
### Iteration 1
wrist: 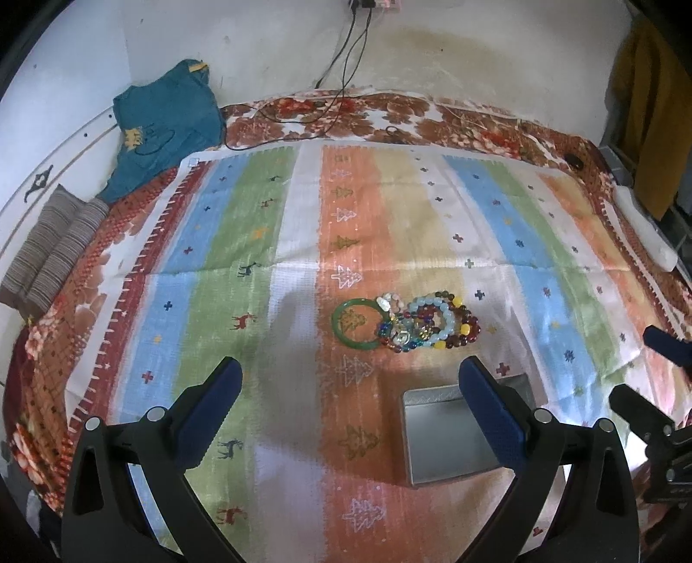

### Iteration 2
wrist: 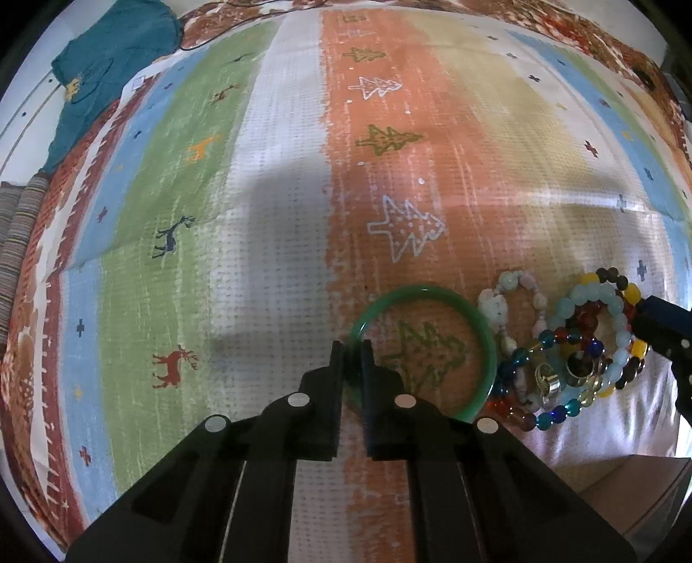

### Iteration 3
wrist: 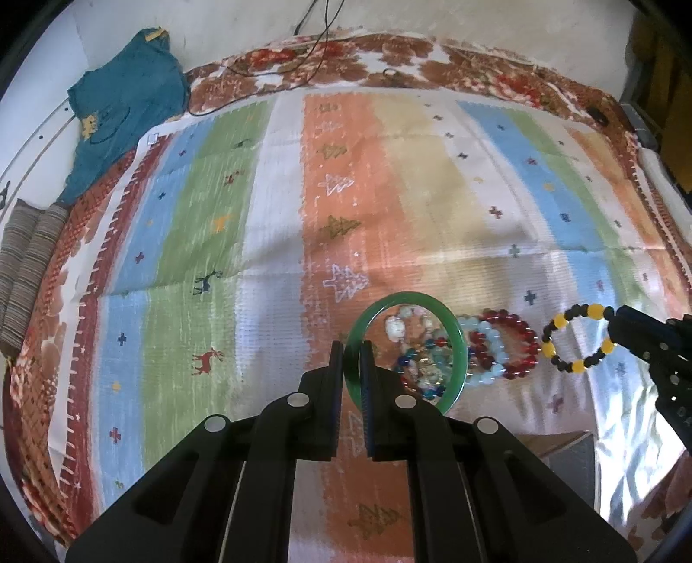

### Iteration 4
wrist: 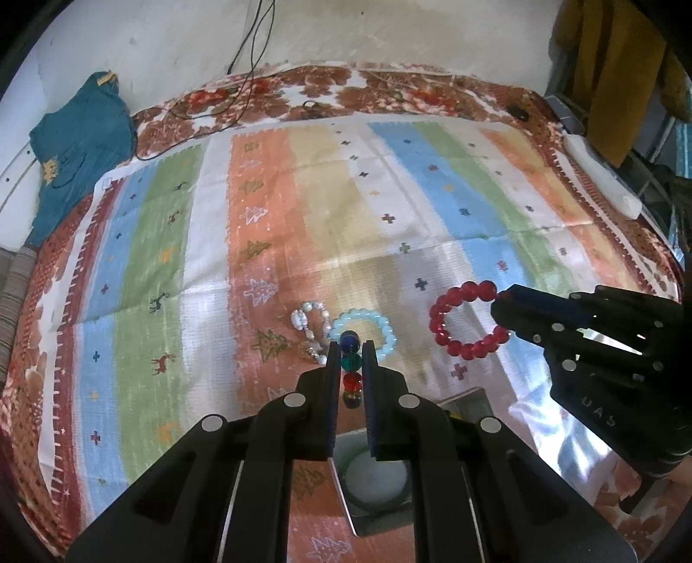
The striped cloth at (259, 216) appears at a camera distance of 14.5 inches.
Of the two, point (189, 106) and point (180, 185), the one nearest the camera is point (180, 185).
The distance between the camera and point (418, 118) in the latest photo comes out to 23.6 inches.
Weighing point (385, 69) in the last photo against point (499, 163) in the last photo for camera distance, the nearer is point (499, 163) in the last photo.
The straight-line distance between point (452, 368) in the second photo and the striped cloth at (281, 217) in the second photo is 4.6 inches.
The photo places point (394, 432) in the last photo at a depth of 2.7 inches.
